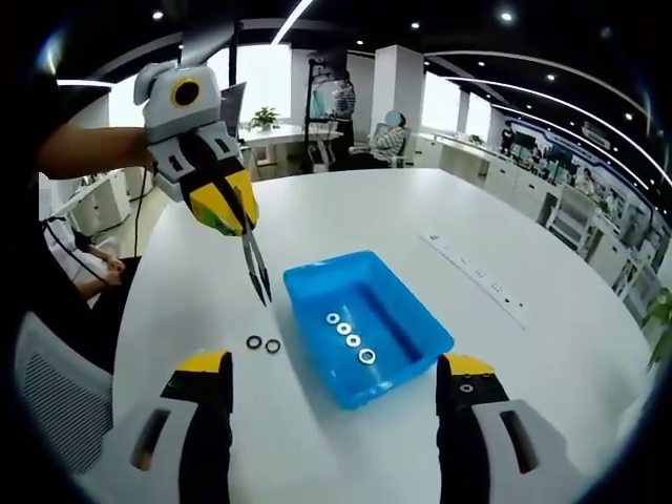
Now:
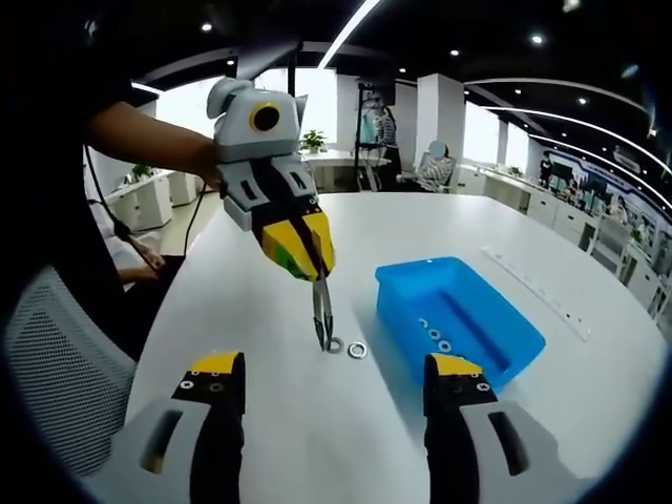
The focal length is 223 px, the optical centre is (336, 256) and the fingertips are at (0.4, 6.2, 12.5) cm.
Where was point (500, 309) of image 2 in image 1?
[410, 306]
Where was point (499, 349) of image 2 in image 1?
[412, 342]
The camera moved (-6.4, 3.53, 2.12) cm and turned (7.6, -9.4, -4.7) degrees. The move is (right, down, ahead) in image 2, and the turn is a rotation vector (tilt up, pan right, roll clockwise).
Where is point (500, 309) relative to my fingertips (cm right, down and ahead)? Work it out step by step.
In image 1: (410, 306)
Lens distortion: too large to triangulate
Depth by eye ≈ 18.6 cm
Right of the camera ≈ 17.5 cm
Down from the camera ≈ 5.6 cm
Offset = (right, down, depth) - fingertips = (17.5, 5.6, 18.6) - (0.4, 6.2, 12.5) = (17.1, -0.6, 6.1) cm
Between the fingers? no
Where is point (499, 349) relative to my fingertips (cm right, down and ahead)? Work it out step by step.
In image 1: (412, 342)
Lens distortion: too large to triangulate
Depth by eye ≈ 17.8 cm
Right of the camera ≈ 17.6 cm
Down from the camera ≈ 10.0 cm
Offset = (right, down, depth) - fingertips = (17.6, 10.0, 17.8) - (0.4, 6.2, 12.5) = (17.2, 3.8, 5.3) cm
Between the fingers? no
